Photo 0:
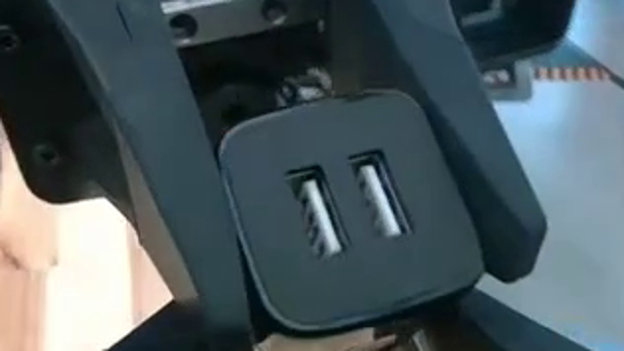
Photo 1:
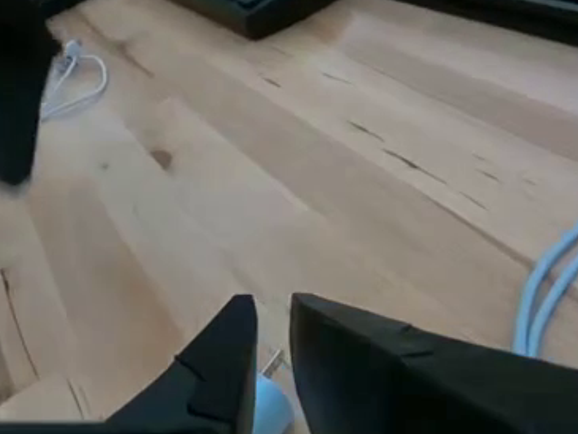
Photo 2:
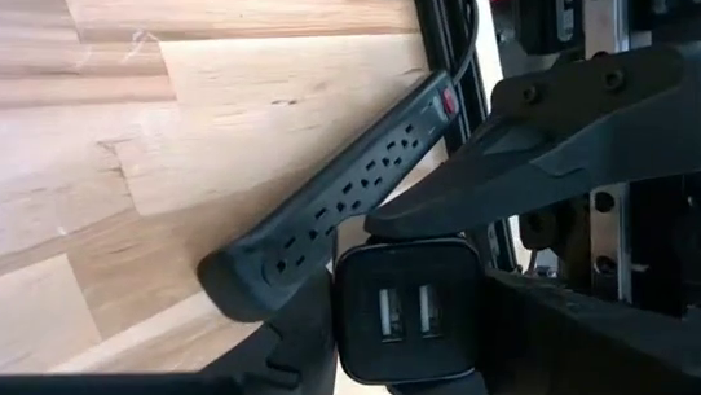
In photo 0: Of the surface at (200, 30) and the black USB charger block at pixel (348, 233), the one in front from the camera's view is the black USB charger block at pixel (348, 233).
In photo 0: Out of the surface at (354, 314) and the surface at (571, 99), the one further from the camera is the surface at (571, 99).
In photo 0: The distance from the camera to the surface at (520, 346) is 8 cm.
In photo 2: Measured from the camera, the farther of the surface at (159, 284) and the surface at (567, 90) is the surface at (159, 284).
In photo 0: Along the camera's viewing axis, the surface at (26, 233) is 41 cm out.
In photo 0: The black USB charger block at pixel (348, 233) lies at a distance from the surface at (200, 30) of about 6 cm.
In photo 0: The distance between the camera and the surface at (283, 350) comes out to 8 cm.
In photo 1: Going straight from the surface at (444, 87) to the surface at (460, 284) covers 15 cm.
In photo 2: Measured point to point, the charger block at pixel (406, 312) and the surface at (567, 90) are 8 cm apart.
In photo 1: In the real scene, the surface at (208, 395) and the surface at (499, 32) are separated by 34 cm, point to point.
